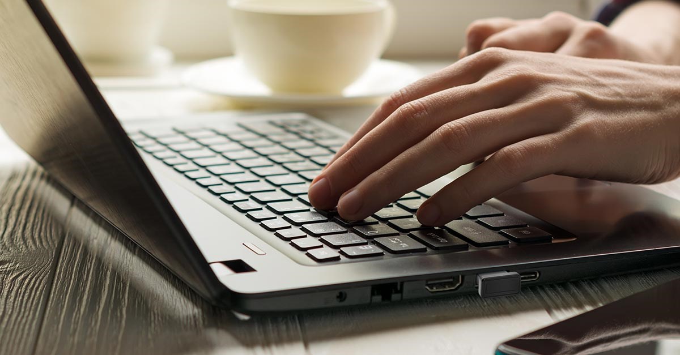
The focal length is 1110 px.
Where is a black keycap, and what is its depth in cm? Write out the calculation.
Pixel: (476, 233)
Edge pixels: (446, 223), (506, 243)
Size in pixels = √((506 - 446)² + (243 - 223)²) = 63 px
Real size ≈ 2.3 cm
Distance from the camera = focal length · real size / size in pixels = 1110 · 2.3 / 63 = 40.5 cm
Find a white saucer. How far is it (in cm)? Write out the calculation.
Pixel: (258, 93)
Edge pixels: (182, 81), (421, 77)
Size in pixels = √((421 - 182)² + (81 - 77)²) = 239 px
Real size ≈ 16.1 cm
Distance from the camera = focal length · real size / size in pixels = 1110 · 16.1 / 239 = 74.8 cm
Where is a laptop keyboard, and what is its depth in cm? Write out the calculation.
Pixel: (286, 207)
Edge pixels: (130, 136), (548, 242)
Size in pixels = √((548 - 130)² + (242 - 136)²) = 431 px
Real size ≈ 17.6 cm
Distance from the camera = focal length · real size / size in pixels = 1110 · 17.6 / 431 = 45.3 cm
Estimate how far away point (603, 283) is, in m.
0.402
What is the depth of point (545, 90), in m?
0.459
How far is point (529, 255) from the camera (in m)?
0.393
